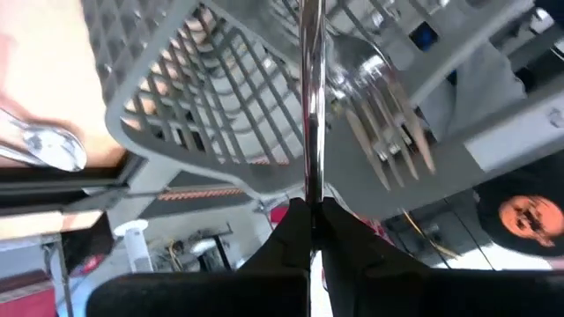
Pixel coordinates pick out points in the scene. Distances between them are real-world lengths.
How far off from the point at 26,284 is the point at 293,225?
7.472 ft

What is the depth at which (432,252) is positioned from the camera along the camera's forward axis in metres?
2.113

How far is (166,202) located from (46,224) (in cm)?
228.1

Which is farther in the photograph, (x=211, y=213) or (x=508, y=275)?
(x=211, y=213)

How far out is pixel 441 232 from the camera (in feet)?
6.979

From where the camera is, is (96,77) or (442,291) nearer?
(442,291)

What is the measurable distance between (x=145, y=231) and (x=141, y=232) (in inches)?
5.90

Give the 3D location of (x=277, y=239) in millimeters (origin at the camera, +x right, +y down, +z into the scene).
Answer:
(-2, 20, 70)

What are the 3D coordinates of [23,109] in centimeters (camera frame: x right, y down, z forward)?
(-20.9, -4.0, 22.5)

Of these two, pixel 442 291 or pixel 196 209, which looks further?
pixel 196 209

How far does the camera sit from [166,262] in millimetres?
3849

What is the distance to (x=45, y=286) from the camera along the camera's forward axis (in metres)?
1.723

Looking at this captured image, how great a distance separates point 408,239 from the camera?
2197 mm

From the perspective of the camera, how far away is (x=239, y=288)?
0.034 meters

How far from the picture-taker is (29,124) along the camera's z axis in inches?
9.35

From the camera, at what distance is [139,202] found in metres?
2.295

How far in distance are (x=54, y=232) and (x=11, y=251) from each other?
1.870 m

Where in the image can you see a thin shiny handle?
[308,106]
